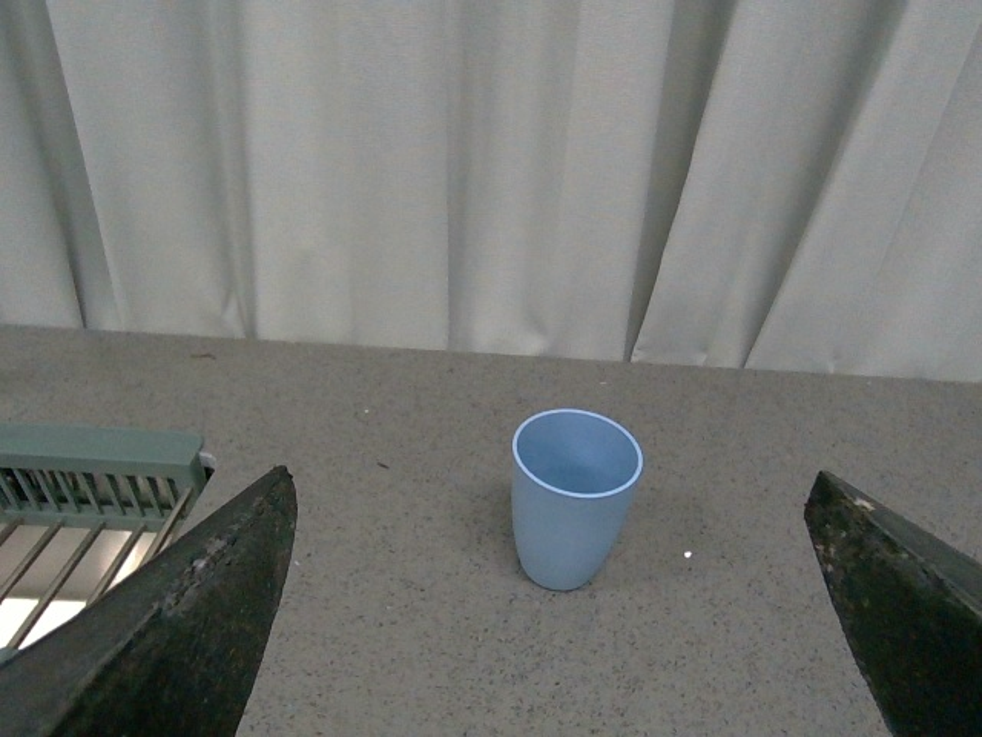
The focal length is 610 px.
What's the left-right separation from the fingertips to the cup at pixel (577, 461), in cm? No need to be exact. 5 cm right
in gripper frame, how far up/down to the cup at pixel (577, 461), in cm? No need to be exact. 19 cm down
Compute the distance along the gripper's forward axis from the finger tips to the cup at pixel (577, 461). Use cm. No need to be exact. approximately 26 cm
